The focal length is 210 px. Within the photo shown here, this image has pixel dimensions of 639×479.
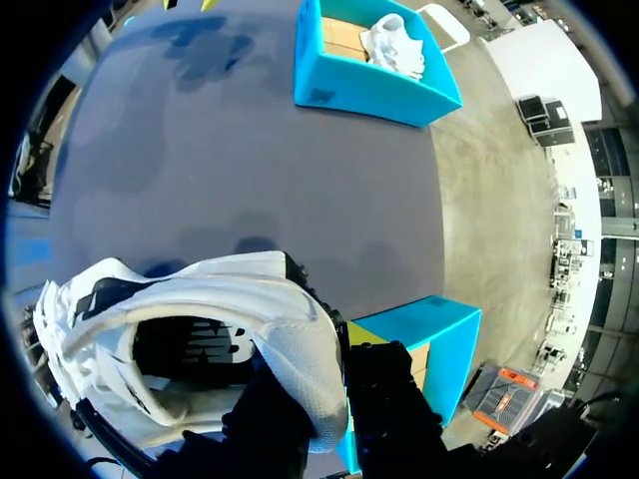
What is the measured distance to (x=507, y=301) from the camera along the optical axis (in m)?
2.215

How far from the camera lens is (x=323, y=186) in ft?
1.137

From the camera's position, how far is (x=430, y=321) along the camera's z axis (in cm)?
32.0

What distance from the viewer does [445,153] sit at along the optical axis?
1.526 meters

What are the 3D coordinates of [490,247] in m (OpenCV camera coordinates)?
(1.743, 0.028, 1.859)

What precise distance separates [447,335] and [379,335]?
228 mm

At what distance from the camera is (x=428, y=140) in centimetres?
43.2

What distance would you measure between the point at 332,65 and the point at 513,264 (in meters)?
3.300

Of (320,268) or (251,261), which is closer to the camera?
(251,261)

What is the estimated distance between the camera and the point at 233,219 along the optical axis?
0.298 m

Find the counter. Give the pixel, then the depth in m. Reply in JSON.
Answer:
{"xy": [230, 150], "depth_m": 0.286}

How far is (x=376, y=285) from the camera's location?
39.4cm

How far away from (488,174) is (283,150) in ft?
8.069

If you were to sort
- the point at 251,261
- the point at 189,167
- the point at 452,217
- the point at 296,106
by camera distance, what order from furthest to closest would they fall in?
the point at 452,217, the point at 296,106, the point at 189,167, the point at 251,261

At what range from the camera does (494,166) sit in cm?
187.5

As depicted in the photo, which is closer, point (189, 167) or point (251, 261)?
point (251, 261)

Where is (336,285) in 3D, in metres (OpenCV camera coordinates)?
(0.006, 0.071, 0.364)

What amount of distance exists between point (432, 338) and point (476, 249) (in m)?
1.942

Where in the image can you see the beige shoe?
(394, 45)

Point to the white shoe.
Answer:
(200,339)
